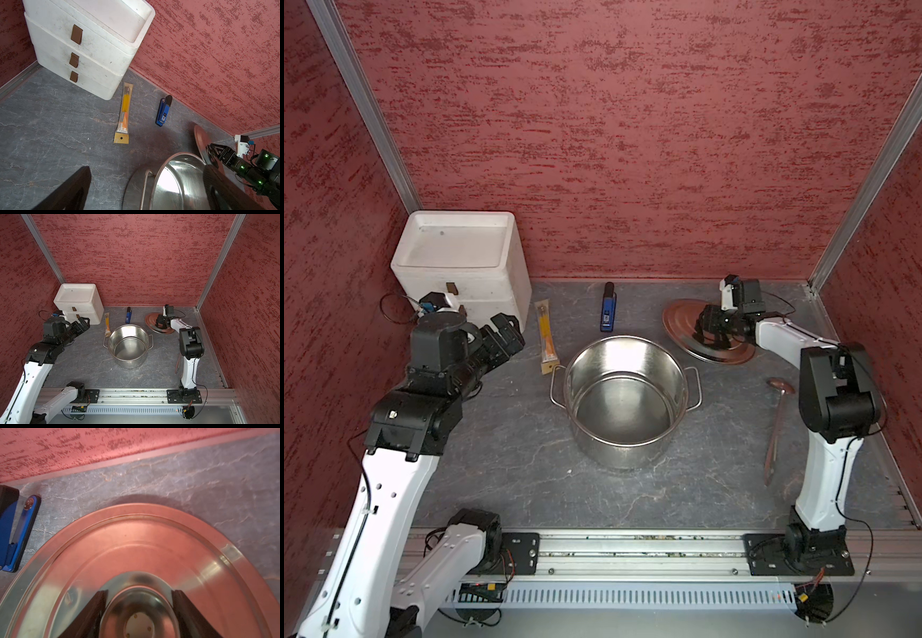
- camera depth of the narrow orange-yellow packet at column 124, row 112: 470 millimeters
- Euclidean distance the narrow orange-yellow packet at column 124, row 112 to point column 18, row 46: 367 millimeters
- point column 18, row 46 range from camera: 370 millimeters
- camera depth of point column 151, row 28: 469 millimeters
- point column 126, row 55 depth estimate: 302 millimeters
